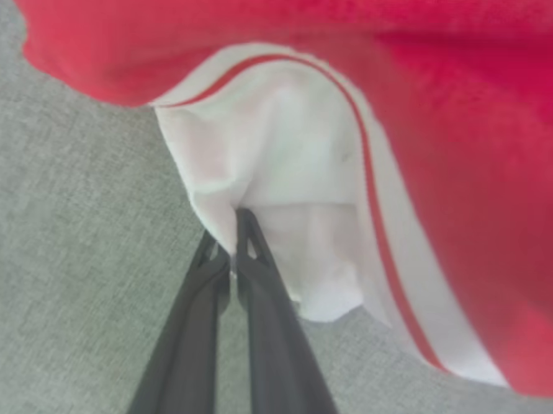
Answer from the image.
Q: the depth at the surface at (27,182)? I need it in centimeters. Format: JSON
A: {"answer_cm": 9.8}
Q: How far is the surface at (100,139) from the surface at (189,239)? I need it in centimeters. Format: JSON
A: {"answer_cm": 4.6}
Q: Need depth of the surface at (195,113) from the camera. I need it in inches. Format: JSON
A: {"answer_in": 3.3}
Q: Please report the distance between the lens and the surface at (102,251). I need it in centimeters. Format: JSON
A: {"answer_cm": 10.5}
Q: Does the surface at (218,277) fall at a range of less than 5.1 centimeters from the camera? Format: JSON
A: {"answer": false}
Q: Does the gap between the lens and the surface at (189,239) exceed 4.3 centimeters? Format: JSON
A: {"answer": true}
